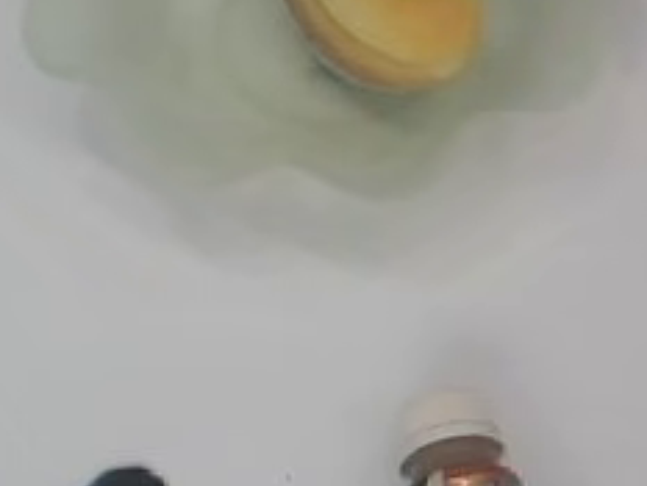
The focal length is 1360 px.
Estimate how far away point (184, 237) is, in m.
0.49
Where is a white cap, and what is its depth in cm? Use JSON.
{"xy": [440, 415], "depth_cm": 41.8}
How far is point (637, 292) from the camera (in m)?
0.48
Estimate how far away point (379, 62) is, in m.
0.48
